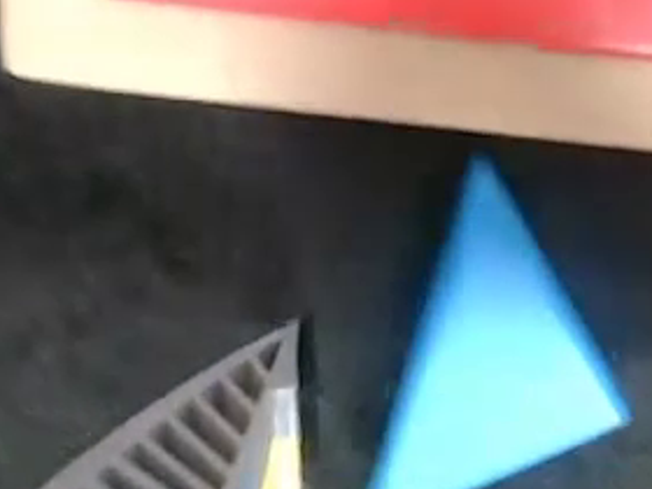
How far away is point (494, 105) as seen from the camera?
0.364 ft

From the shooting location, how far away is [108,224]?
0.13 meters

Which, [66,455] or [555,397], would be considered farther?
[66,455]

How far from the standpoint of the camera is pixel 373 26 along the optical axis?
0.353 ft

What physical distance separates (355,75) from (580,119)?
0.080ft

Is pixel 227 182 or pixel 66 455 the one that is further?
pixel 66 455

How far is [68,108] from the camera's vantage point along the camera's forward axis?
0.12m

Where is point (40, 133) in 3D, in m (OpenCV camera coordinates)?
(-0.032, -0.013, 0.121)

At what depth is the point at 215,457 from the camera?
0.343 ft

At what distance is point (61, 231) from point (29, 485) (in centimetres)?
3.9

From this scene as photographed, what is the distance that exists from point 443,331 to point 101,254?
0.04 metres

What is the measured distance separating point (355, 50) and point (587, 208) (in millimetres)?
33

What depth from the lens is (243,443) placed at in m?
0.11

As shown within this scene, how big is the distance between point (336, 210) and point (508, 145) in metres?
0.02

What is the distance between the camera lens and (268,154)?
0.12m

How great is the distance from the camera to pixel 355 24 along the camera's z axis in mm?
108

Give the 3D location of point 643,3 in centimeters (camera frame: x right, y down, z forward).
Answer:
(3.2, -2.4, 10.4)

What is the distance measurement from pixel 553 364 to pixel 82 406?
0.06 meters

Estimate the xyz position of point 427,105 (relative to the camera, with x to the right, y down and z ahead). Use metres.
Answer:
(0.011, -0.015, 0.112)

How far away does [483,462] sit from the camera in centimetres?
12.3
